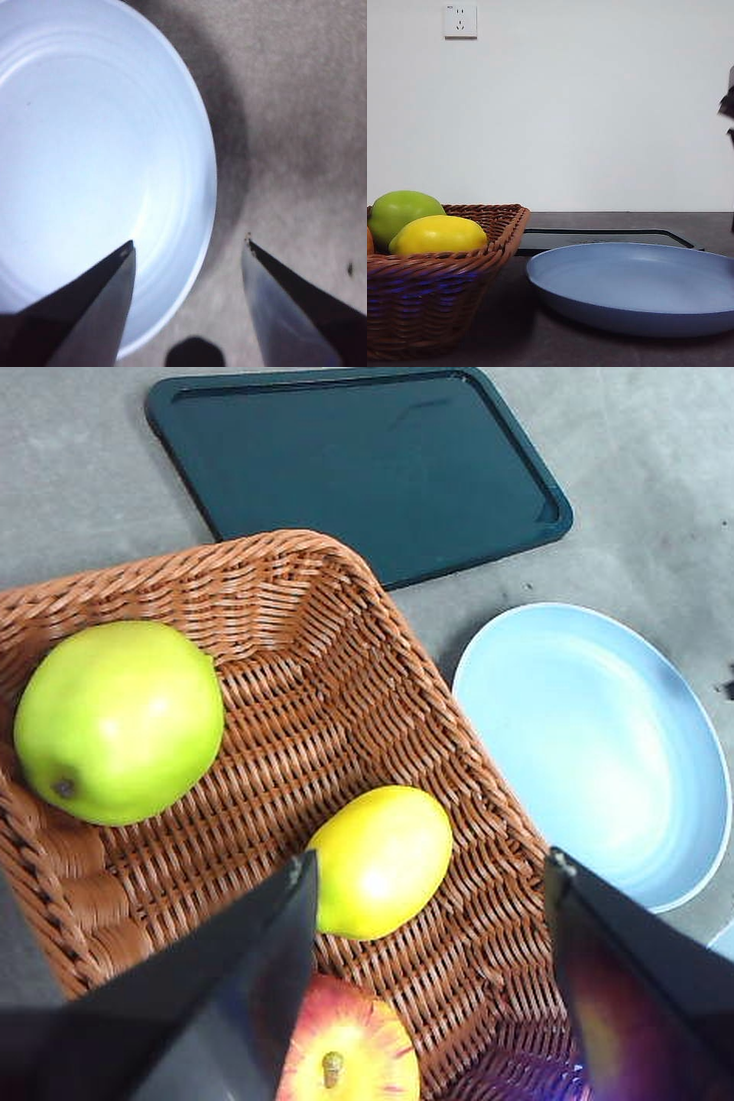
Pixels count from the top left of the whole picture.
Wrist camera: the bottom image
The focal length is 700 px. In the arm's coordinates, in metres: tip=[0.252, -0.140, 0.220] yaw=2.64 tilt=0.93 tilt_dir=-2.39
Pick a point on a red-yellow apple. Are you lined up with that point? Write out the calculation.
Red-yellow apple: pixel (348, 1055)
Going straight down, the gripper lands at: (243, 1015)
Offset right in the picture ≈ 0.025 m
Offset up in the picture ≈ -0.021 m
Picture right, in the arm's axes = (cos(yaw), sin(yaw)) = (cos(2.64), sin(2.64)) = (-0.877, 0.481)
Picture up, in the arm's axes = (-sin(yaw), cos(yaw)) = (-0.481, -0.877)
Move = offset right * picture right + offset up * picture up = 0.025 * (-0.877, 0.481) + (-0.021) * (-0.481, -0.877) = (-0.012, 0.030) m
New position = tip + move = (0.252, -0.140) + (-0.012, 0.030) = (0.240, -0.110) m
Distance to move = sqrt((-0.012)^2 + 0.030^2) = 0.032 m
Lined up (within 0.02 m)? 0.032 >= 0.02, so no
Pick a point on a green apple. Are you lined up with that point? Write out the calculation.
Green apple: pixel (118, 721)
Going straight down, the gripper lands at: (243, 1015)
Offset right in the picture ≈ -0.069 m
Offset up in the picture ≈ 0.084 m
Picture right, in the arm's axes = (cos(yaw), sin(yaw)) = (cos(2.64), sin(2.64)) = (-0.877, 0.481)
Picture up, in the arm's axes = (-sin(yaw), cos(yaw)) = (-0.481, -0.877)
Move = offset right * picture right + offset up * picture up = -0.069 * (-0.877, 0.481) + 0.084 * (-0.481, -0.877) = (0.020, -0.107) m
New position = tip + move = (0.252, -0.140) + (0.020, -0.107) = (0.272, -0.247) m
Distance to move = sqrt(0.020^2 + (-0.107)^2) = 0.109 m
Lined up (within 0.02 m)? 0.109 >= 0.02, so no
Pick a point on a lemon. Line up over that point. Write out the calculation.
Lemon: pixel (378, 861)
Going straight down, the gripper lands at: (243, 1015)
Offset right in the picture ≈ 0.036 m
Offset up in the picture ≈ 0.051 m
Picture right, in the arm's axes = (cos(yaw), sin(yaw)) = (cos(2.64), sin(2.64)) = (-0.877, 0.481)
Picture up, in the arm's axes = (-sin(yaw), cos(yaw)) = (-0.481, -0.877)
Move = offset right * picture right + offset up * picture up = 0.036 * (-0.877, 0.481) + 0.051 * (-0.481, -0.877) = (-0.056, -0.027) m
New position = tip + move = (0.252, -0.140) + (-0.056, -0.027) = (0.196, -0.167) m
Distance to move = sqrt((-0.056)^2 + (-0.027)^2) = 0.062 m
Lined up to begin with (within 0.02 m)? 0.062 >= 0.02, so no
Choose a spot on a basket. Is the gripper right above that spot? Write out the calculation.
Basket: pixel (438, 731)
Going straight down, the gripper lands at: (243, 1015)
Offset right in the picture ≈ 0.067 m
Offset up in the picture ≈ 0.123 m
Picture right, in the arm's axes = (cos(yaw), sin(yaw)) = (cos(2.64), sin(2.64)) = (-0.877, 0.481)
Picture up, in the arm's axes = (-sin(yaw), cos(yaw)) = (-0.481, -0.877)
Move = offset right * picture right + offset up * picture up = 0.067 * (-0.877, 0.481) + 0.123 * (-0.481, -0.877) = (-0.118, -0.076) m
New position = tip + move = (0.252, -0.140) + (-0.118, -0.076) = (0.134, -0.216) m
Distance to move = sqrt((-0.118)^2 + (-0.076)^2) = 0.140 m
Lined up (within 0.02 m)? 0.140 >= 0.02, so no
